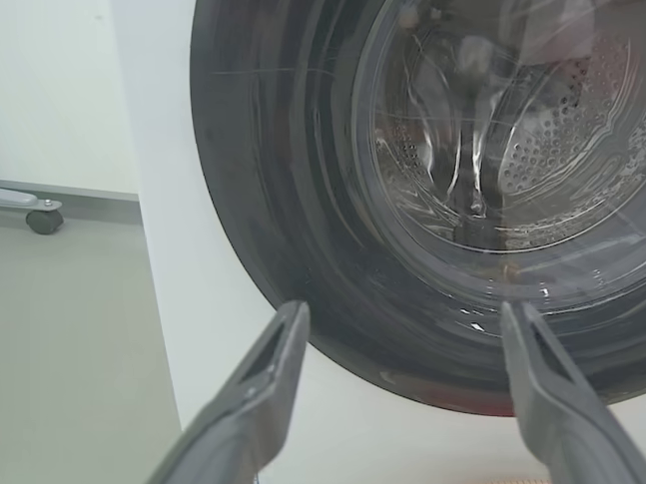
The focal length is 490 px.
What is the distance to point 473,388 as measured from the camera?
1.402 feet

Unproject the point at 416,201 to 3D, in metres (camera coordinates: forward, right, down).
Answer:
(0.398, 0.077, -0.033)

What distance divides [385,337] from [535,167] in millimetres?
194

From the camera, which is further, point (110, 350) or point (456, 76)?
point (110, 350)

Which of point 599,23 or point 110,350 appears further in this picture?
point 110,350

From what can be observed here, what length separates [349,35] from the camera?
320 mm

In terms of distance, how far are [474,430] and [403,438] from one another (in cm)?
7.8

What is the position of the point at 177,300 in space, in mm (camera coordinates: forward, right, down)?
(463, -130, 55)

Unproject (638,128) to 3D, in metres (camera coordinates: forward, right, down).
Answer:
(0.366, 0.252, -0.094)

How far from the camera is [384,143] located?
1.211 ft

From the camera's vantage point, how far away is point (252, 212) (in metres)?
0.377

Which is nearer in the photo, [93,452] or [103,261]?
[93,452]

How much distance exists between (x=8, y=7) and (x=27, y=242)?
0.406m

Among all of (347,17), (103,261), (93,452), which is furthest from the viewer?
(103,261)

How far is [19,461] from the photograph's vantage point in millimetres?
596

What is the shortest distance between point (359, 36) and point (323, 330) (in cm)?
23.0

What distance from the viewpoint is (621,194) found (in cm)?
39.3

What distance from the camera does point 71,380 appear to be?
717 mm

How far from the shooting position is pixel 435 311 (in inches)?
16.12

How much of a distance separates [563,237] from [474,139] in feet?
0.401

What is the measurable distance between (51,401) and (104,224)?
51.3 cm

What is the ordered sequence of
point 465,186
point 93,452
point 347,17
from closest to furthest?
point 347,17 < point 465,186 < point 93,452

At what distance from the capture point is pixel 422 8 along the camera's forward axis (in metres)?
0.325
